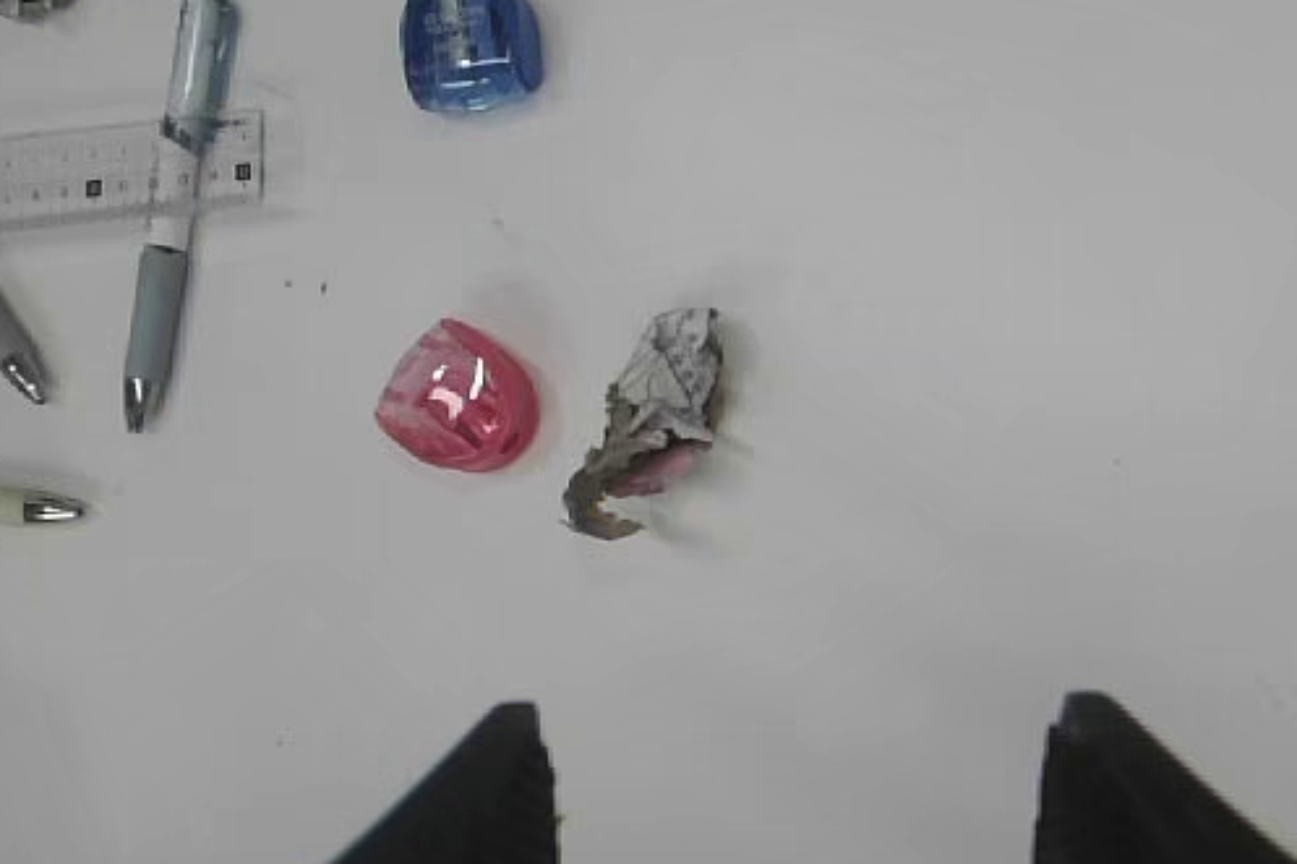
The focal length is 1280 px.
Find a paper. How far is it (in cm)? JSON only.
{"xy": [658, 405], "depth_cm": 34.0}
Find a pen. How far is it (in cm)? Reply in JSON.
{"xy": [202, 61], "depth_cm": 38.6}
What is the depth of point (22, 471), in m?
0.396
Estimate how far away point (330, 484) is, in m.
0.375
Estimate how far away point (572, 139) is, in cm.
36.9
